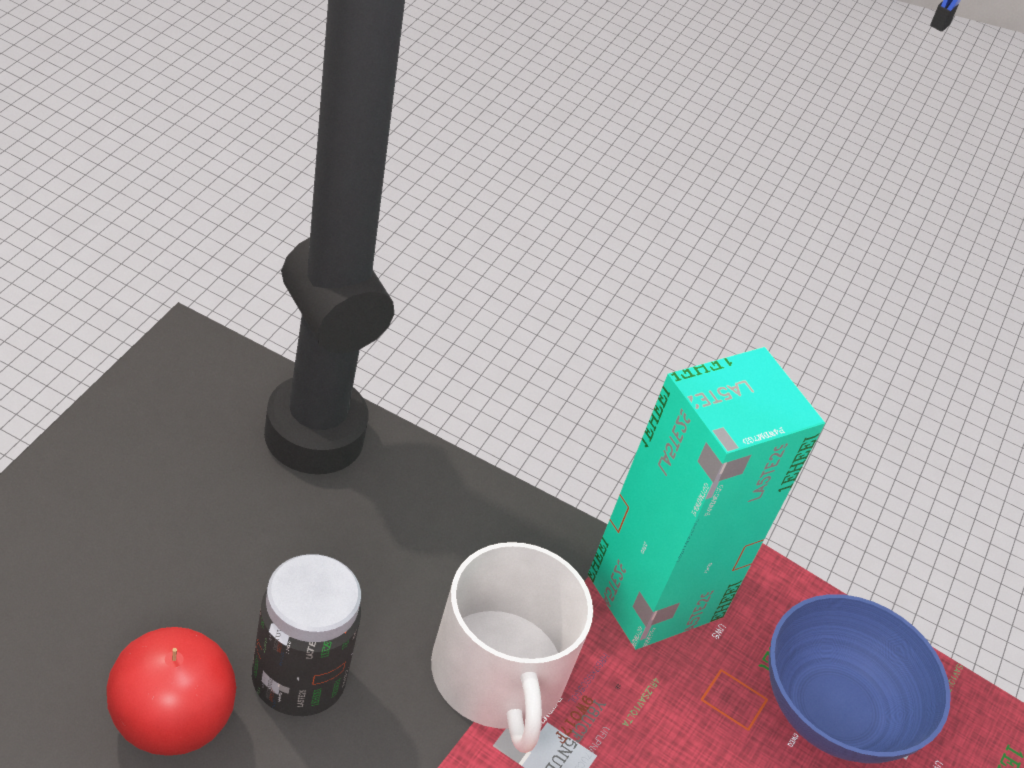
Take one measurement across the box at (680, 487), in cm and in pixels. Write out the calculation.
Physical span ~ 10.1 cm
Edges: (632, 462), (766, 533)
Span in pixels = sqrt((766 - 632)**2 + (533 - 462)**2) = 152 px
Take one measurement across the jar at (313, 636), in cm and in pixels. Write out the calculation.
Physical span ~ 5.8 cm
Edges: (258, 627), (354, 643)
Span in pixels = sqrt((354 - 258)**2 + (643 - 627)**2) = 97 px
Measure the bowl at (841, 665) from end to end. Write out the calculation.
Physical span ~ 12.2 cm
Edges: (787, 611), (922, 746)
Span in pixels = sqrt((922 - 787)**2 + (746 - 611)**2) = 191 px
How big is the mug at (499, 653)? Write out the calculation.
Physical span ~ 11.8 cm
Edges: (472, 720), (544, 549)
Span in pixels = sqrt((544 - 472)**2 + (720 - 549)**2) = 186 px
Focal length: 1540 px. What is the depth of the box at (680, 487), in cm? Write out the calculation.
Depth = focal length * physical span / span in pixels = 1540 * 10.1 / 152 = 102.3 cm
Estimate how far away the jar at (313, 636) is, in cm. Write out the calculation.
Depth = focal length * physical span / span in pixels = 1540 * 5.8 / 97 = 92.1 cm
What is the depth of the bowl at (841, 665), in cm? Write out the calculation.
Depth = focal length * physical span / span in pixels = 1540 * 12.2 / 191 = 98.4 cm
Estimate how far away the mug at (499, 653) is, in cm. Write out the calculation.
Depth = focal length * physical span / span in pixels = 1540 * 11.8 / 186 = 97.7 cm
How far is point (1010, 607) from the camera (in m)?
2.085
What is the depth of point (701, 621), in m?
1.067
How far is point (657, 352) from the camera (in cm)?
228.6
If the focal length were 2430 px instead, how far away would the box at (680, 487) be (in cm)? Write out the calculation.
Depth = focal length * physical span / span in pixels = 2430 * 10.1 / 152 = 161.5 cm
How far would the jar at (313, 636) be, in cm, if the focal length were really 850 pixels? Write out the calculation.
Depth = focal length * physical span / span in pixels = 850 * 5.8 / 97 = 50.8 cm
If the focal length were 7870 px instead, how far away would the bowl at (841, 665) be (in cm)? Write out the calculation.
Depth = focal length * physical span / span in pixels = 7870 * 12.2 / 191 = 502.7 cm
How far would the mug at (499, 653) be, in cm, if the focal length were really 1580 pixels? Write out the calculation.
Depth = focal length * physical span / span in pixels = 1580 * 11.8 / 186 = 100.2 cm
